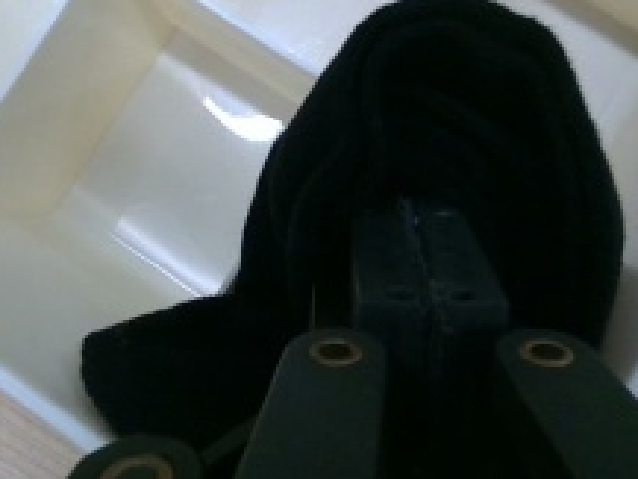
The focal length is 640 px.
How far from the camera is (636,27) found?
15.7cm

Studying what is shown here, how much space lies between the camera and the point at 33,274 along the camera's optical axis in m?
0.133

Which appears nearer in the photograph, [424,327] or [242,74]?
[424,327]

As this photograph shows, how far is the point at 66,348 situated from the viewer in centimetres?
9.7

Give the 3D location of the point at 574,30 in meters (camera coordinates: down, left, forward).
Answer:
(-0.055, -0.067, 0.161)

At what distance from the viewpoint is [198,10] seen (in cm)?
12.7

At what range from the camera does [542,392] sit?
0.065 m

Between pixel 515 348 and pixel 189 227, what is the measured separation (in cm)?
11.1

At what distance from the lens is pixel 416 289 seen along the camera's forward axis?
8.2cm

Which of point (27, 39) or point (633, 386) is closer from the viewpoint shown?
point (633, 386)

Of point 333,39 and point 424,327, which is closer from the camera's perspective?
point 424,327

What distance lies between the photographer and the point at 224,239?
16.7 centimetres

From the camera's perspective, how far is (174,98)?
16.8cm

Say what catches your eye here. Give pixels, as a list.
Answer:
- black cloth (430, 121)

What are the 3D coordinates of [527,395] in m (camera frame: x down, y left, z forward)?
(0.016, -0.021, 0.065)

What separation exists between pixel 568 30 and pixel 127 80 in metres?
0.115

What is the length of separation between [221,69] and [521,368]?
4.87 inches

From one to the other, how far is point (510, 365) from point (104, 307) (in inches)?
3.86
